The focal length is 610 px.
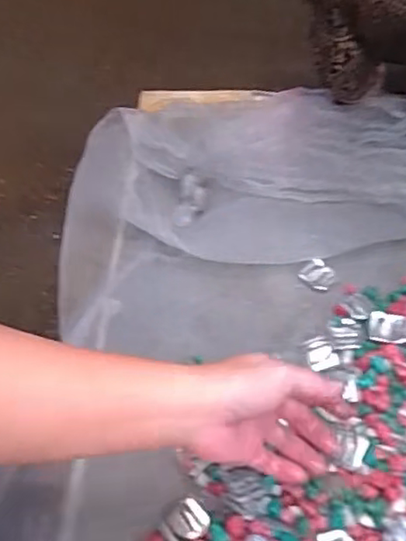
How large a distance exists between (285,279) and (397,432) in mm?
188

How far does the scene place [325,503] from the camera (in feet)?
1.685

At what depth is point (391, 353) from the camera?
1.903 feet

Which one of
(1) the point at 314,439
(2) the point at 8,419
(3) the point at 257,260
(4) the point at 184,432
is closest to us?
(2) the point at 8,419

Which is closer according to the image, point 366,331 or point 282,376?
point 282,376

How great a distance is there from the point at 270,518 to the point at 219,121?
16.71 inches

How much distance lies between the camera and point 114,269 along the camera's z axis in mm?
679

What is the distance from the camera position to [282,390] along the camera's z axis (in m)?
0.405

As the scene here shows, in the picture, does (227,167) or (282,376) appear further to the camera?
(227,167)

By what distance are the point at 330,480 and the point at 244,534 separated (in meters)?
0.089

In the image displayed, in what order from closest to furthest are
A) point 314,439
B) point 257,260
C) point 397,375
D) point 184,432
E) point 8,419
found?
point 8,419, point 184,432, point 314,439, point 397,375, point 257,260

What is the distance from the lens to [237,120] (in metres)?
0.684

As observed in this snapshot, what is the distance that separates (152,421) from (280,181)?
360 mm

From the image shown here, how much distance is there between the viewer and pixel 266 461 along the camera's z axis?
464 millimetres

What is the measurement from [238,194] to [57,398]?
372 mm

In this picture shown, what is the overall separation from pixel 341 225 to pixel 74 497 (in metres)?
0.372

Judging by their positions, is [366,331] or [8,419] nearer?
[8,419]

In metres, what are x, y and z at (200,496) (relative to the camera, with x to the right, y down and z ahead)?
(-0.001, 0.185, 0.521)

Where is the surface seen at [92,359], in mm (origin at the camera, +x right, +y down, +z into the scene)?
(-68, 54, 385)

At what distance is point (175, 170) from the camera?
2.294 ft

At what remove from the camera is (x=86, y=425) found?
373 mm

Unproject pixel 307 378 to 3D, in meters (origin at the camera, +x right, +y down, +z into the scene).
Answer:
(0.073, 0.075, 0.430)

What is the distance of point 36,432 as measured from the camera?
1.194ft
